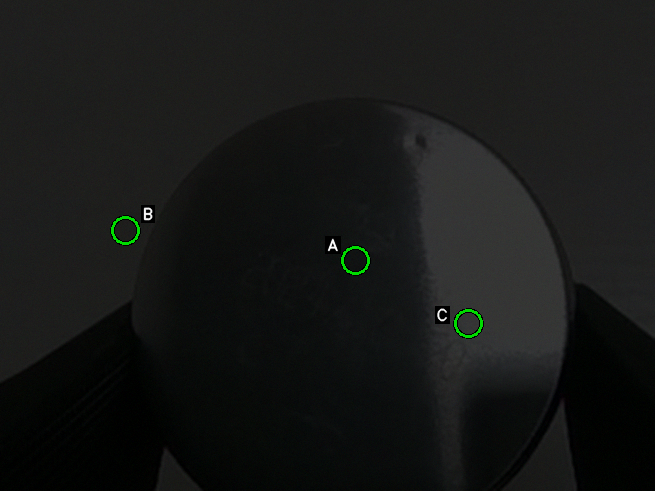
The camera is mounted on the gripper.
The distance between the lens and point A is twelve centimetres.
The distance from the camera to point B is thirty centimetres.
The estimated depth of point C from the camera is twelve centimetres.
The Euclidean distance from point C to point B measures twenty centimetres.
